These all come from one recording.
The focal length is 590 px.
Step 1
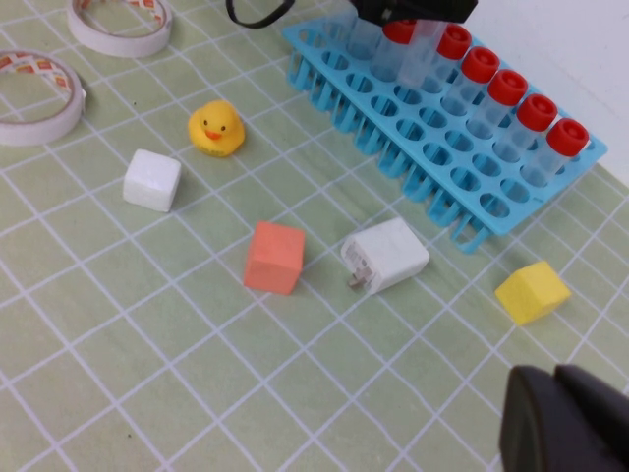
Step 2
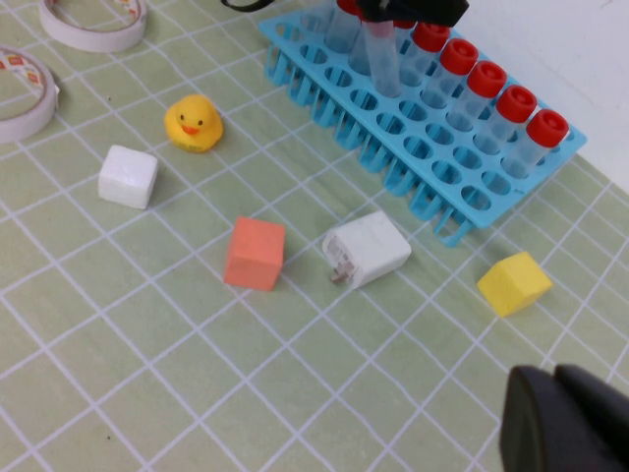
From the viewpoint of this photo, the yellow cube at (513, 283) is 49 cm away.
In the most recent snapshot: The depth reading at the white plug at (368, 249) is 47 cm.
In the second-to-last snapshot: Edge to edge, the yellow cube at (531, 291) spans 5 cm.
